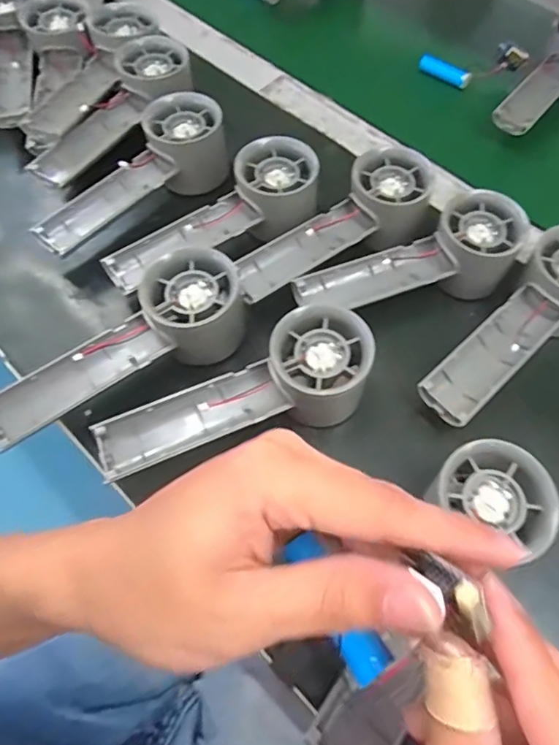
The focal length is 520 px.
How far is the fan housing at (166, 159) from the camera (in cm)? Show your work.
Edge pixels: (33, 227), (226, 141)
True span ≈ 15.8 cm
Span in the image = √((226 - 33)² + (227 - 141)²) = 211 px
Depth = focal length · true span / span in the image = 520 · 15.8 / 211 = 38.9 cm
